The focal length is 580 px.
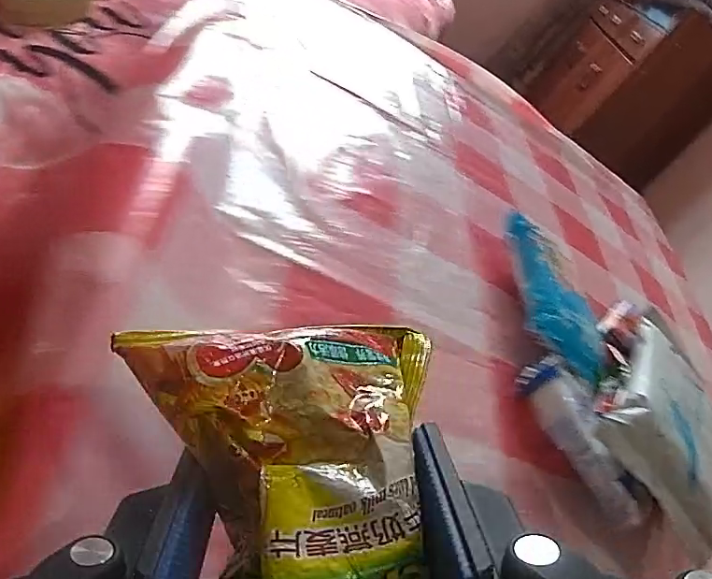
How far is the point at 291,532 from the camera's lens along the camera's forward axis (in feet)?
0.307

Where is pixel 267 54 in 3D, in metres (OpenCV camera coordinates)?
(-0.057, -0.157, 0.358)

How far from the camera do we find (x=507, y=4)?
2391 mm

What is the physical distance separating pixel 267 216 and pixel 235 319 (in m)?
0.064

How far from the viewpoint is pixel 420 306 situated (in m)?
0.274

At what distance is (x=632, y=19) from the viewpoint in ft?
5.357

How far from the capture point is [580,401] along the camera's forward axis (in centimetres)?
26.1

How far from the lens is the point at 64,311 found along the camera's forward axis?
5.77 inches

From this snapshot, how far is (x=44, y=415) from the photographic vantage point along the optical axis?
12.6cm

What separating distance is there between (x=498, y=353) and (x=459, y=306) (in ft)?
0.104

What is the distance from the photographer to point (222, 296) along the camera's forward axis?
207 mm

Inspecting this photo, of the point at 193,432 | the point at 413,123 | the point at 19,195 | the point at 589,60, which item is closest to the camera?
the point at 193,432

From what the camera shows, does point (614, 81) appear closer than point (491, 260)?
No

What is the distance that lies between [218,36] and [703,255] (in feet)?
4.262

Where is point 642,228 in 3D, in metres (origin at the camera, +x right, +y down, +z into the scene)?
(0.344, -0.073, 0.624)

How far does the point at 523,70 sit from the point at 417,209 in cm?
249.7

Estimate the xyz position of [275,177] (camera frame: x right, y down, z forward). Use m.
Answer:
(-0.039, -0.055, 0.276)

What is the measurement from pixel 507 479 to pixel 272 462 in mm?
161

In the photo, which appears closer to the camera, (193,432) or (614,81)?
(193,432)

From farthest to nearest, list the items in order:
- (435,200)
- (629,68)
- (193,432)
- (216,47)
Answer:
(629,68) > (435,200) > (216,47) > (193,432)

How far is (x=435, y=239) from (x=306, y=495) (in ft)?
0.789

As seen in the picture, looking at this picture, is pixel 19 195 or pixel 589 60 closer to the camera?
pixel 19 195

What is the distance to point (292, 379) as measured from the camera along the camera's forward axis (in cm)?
11.0
